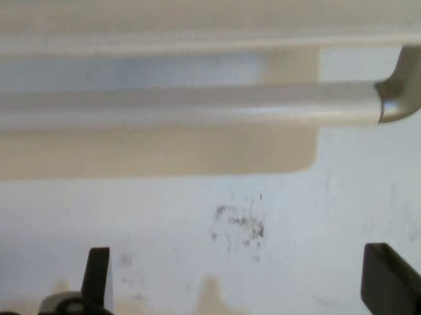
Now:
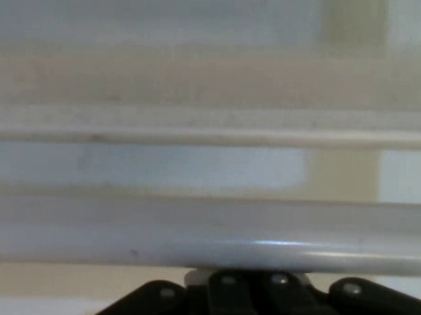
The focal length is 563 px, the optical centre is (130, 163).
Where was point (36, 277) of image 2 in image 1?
[54, 148]
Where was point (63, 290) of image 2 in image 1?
[75, 156]
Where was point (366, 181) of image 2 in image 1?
[305, 62]
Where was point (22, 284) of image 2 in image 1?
[43, 154]
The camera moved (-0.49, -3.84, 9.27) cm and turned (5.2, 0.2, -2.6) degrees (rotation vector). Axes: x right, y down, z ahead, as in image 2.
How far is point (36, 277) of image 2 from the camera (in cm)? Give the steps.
In image 1: (54, 148)
Lens distortion: small
Corrected for the turn = (54, 148) rotated by (-5.2, -0.2, 2.6) degrees = (51, 196)
Disparity in y = 196 - 277 = -81 px
Pixels from centre = 196 - 163 = 33 px
Depth = (focal length · move down - pixels from centre · move ahead) / disparity = (563 · (-3.84) - 33 · 9.27) / (-81) = (-2161.92 - 305.91) / (-81) = -2467.83 / (-81) = 30.5 cm
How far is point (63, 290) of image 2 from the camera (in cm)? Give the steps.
In image 1: (75, 156)
Lens distortion: small
Corrected for the turn = (75, 156) rotated by (-5.2, -0.2, 2.6) degrees = (72, 205)
Disparity in y = 205 - 290 = -85 px
Pixels from centre = 205 - 163 = 42 px
Depth = (focal length · move down - pixels from centre · move ahead) / disparity = (563 · (-3.84) - 42 · 9.27) / (-85) = (-2161.92 - 389.34) / (-85) = -2551.26 / (-85) = 30.0 cm
